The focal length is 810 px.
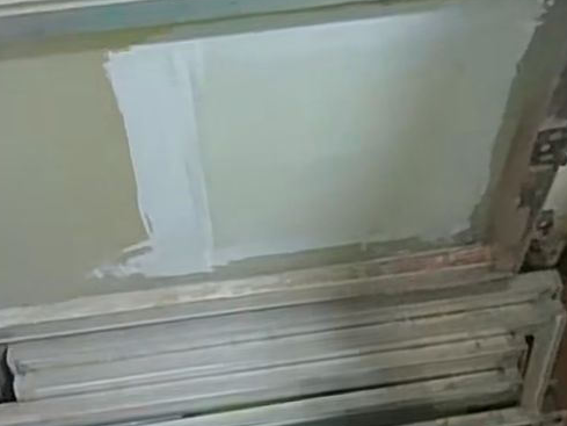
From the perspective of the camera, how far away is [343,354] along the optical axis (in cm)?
98.0

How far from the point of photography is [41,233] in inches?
32.88

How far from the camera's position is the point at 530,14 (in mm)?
686

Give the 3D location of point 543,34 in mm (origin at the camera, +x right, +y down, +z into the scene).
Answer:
(220, -151, 696)

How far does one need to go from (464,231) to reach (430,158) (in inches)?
5.70

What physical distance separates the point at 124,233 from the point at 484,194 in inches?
15.58

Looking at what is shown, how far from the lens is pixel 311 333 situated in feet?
3.205

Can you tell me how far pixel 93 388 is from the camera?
969 mm

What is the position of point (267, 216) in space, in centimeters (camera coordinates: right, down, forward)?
(-1.8, 0.4, 85.3)

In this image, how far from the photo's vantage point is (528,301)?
99.5 cm

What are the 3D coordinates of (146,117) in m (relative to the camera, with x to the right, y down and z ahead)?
(-0.123, -0.085, 0.718)

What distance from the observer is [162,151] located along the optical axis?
0.756m

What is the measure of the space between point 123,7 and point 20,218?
0.294 m

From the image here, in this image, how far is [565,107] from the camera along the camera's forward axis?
2.448 feet

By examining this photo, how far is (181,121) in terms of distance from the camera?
0.729 meters

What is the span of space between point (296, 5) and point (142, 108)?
0.559 feet

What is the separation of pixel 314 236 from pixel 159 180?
0.639 feet

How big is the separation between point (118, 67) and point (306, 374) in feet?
1.575
